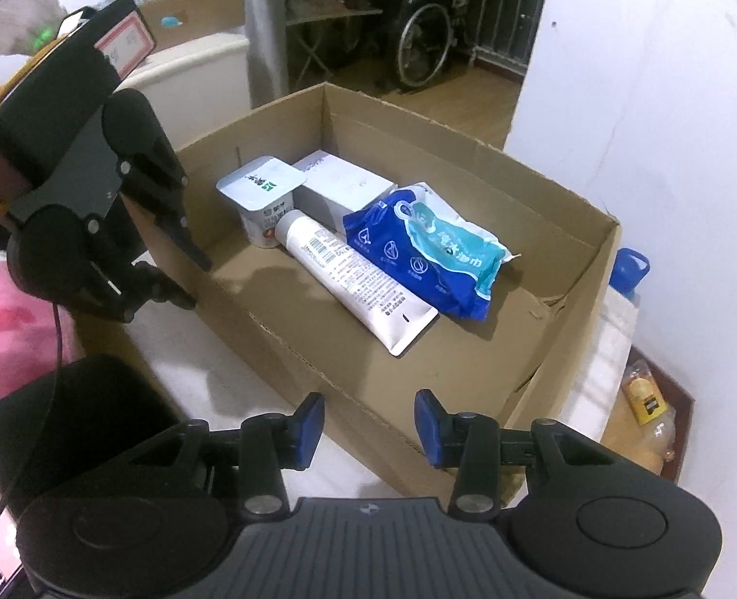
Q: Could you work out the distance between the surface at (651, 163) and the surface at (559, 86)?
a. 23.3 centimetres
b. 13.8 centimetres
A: a
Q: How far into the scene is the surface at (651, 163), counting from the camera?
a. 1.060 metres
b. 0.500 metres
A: b
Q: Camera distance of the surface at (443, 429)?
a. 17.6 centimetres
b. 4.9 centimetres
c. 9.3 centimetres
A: c
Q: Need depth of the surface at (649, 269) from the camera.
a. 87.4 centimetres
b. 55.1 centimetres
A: b
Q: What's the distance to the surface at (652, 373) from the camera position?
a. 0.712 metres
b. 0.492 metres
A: a
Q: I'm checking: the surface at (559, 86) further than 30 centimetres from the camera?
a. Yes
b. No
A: a
